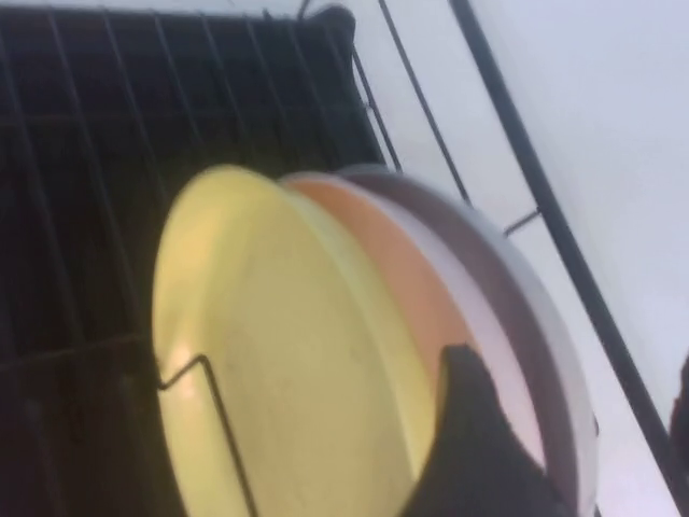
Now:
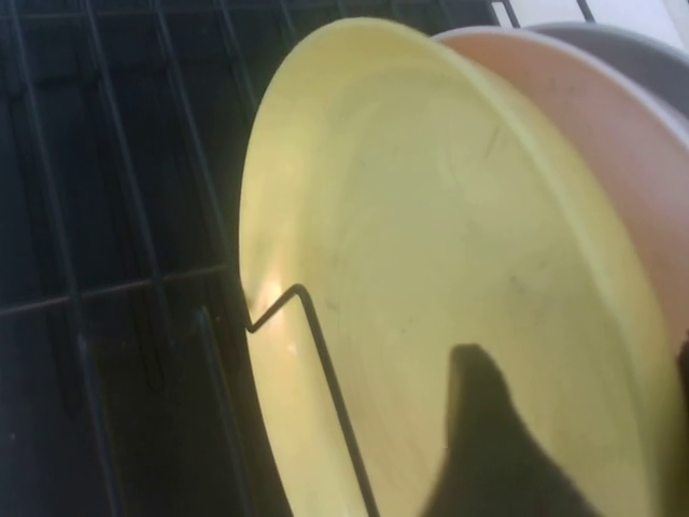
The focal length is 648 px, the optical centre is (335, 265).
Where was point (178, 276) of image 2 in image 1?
[98, 344]
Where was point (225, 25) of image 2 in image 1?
[140, 128]
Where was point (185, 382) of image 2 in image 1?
[105, 436]
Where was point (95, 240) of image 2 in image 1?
[26, 316]
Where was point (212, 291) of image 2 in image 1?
[129, 356]
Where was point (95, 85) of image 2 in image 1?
[26, 181]
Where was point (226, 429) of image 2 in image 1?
[141, 474]
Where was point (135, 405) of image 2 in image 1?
[61, 457]
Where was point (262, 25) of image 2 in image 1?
[172, 128]
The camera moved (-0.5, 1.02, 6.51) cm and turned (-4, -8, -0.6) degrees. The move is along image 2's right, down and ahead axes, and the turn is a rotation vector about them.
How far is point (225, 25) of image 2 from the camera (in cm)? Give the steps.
Match in image 1: (140, 128)
Lens distortion: small
With the camera's turn undone = (140, 128) rotated by (4, 8, 0.6) degrees = (234, 83)
Disparity in y = 83 - 25 = 58 px
Pixels from centre = 83 - 265 = -182 px
Depth = (focal length * move down - pixels from centre * move ahead) / disparity = (648 * 1.02 - (-182) * 6.51) / 58 = (660.96 - (-1184.82)) / 58 = 1845.78 / 58 = 31.8 cm
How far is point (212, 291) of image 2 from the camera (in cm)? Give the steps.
Match in image 1: (129, 356)
Lens distortion: small
With the camera's turn undone = (129, 356) rotated by (4, 8, 0.6) degrees = (225, 306)
Disparity in y = 306 - 291 = 15 px
Pixels from centre = 306 - 265 = 41 px
Depth = (focal length * move down - pixels from centre * move ahead) / disparity = (648 * 1.02 - 41 * 6.51) / 15 = (660.96 - 266.91) / 15 = 394.05 / 15 = 26.3 cm
